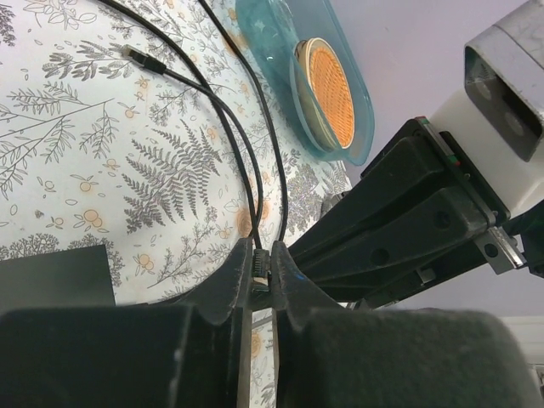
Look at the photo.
camera-to-surface at (131, 243) distance:
0.29 meters
farther one between the surface at (242, 200) and the surface at (103, 133):
the surface at (242, 200)
d(the surface at (103, 133), the surface at (242, 200)):
0.18 meters
